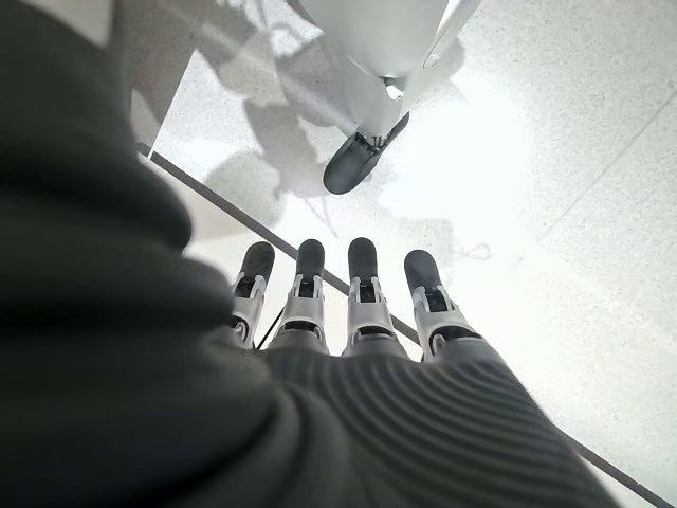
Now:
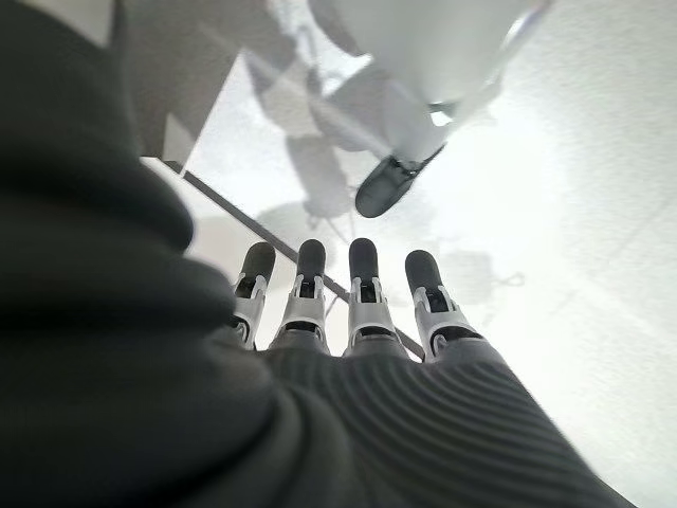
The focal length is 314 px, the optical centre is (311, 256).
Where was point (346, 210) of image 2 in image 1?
[315, 187]
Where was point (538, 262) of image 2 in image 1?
[492, 230]
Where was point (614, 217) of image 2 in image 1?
[558, 185]
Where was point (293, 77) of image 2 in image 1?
[257, 54]
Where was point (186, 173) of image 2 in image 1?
[154, 154]
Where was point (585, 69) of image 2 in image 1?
[535, 45]
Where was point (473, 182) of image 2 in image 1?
[433, 156]
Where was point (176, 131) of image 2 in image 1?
[141, 111]
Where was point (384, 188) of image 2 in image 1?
[351, 165]
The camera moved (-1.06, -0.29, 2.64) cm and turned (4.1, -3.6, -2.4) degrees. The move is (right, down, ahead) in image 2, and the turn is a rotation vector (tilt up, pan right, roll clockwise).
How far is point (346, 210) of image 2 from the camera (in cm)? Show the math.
Same point in image 1: (315, 187)
Lens distortion: small
With the camera's turn undone = (315, 187) rotated by (-4.1, 3.6, 2.4) degrees = (337, 211)
Parallax in x = 337 - 346 = -9 px, too small to triangulate
Estimated depth ≈ 54.2 cm
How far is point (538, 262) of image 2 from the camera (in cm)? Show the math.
Same point in image 1: (492, 230)
Lens distortion: small
With the camera's turn undone = (492, 230) rotated by (-4.1, 3.6, 2.4) degrees = (519, 260)
Parallax in x = 519 - 538 = -19 px
Pixels from centre = 519 - 311 = 208 px
Depth = (focal length · move right - pixels from centre · move ahead) / parallax = (314 · (-1.06) - 208 · 2.64) / (-19) = (-332.84 - 549.12) / (-19) = -881.96 / (-19) = 46.4 cm
